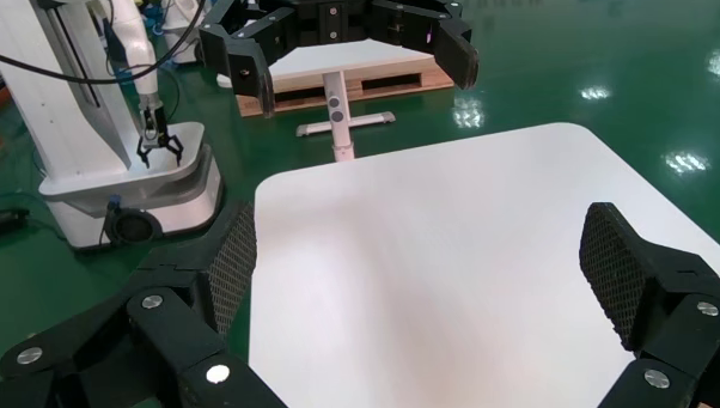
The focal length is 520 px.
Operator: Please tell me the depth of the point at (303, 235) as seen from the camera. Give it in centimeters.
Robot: roughly 71.0 cm
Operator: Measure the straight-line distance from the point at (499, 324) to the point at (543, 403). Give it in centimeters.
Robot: roughly 9.8 cm
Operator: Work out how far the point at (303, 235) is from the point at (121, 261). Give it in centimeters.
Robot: roughly 152.3 cm
